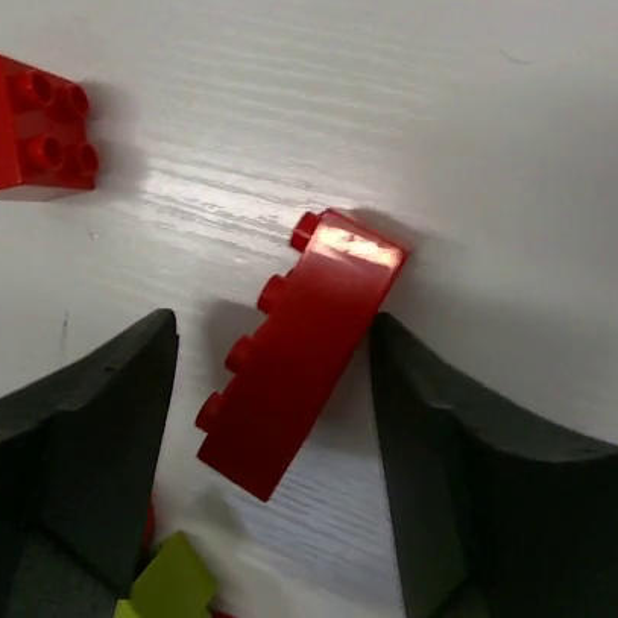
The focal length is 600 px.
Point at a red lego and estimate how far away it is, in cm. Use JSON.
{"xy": [319, 307], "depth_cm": 12.4}
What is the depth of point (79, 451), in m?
0.086
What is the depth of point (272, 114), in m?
0.155
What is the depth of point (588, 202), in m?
0.139
